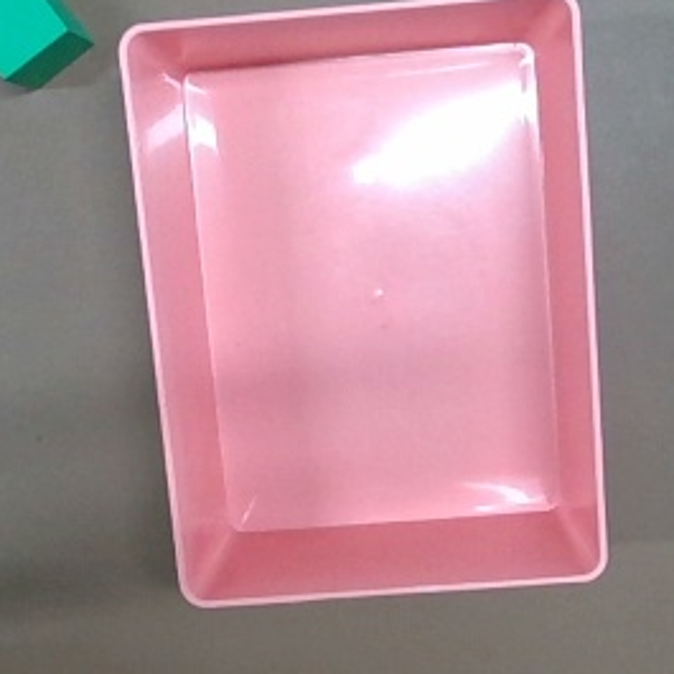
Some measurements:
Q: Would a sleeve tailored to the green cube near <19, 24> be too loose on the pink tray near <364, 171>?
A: no
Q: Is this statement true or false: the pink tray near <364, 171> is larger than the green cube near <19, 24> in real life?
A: true
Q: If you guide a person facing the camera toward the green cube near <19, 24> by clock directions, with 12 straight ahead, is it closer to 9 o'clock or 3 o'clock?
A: 3 o'clock
